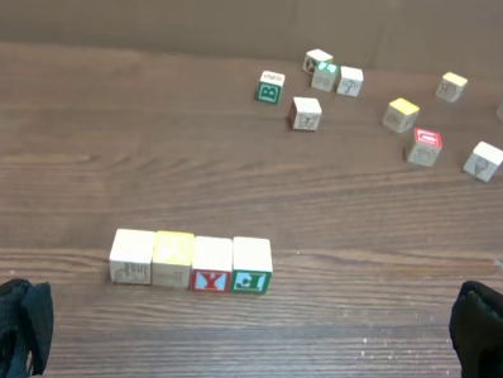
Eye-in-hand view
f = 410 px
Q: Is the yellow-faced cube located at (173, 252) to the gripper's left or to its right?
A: Left!
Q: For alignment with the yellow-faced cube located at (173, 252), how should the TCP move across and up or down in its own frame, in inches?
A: Left 1.8 inches, down 5.0 inches.
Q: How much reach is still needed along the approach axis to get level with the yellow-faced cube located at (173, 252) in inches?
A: Approx. 6.9 inches.
